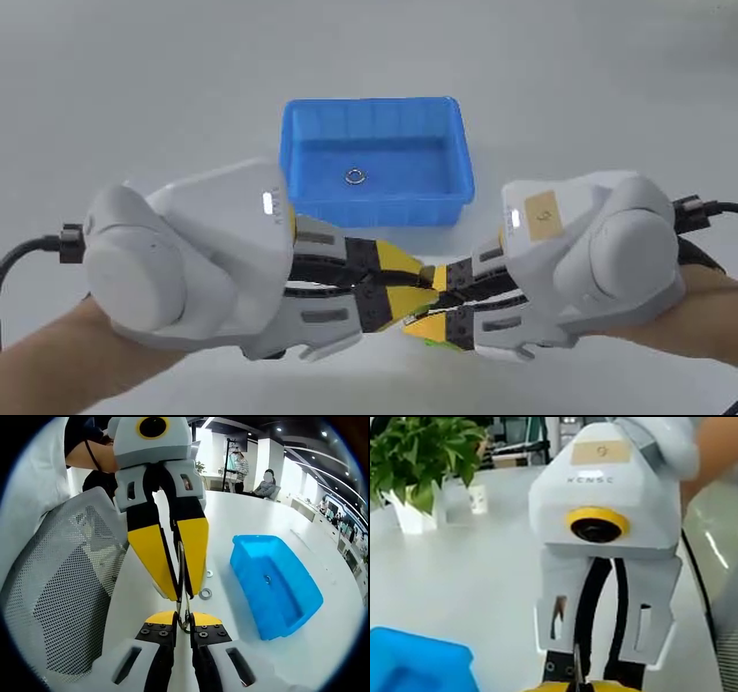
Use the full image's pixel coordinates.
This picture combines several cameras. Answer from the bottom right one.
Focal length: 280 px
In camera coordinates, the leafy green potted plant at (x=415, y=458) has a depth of 465mm.
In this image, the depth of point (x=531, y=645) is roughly 272mm.
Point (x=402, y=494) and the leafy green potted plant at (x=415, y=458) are 106mm apart.
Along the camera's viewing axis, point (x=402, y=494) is 532mm out.
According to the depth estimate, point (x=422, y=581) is 414mm from the camera.
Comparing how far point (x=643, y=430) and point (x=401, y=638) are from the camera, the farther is point (x=401, y=638).
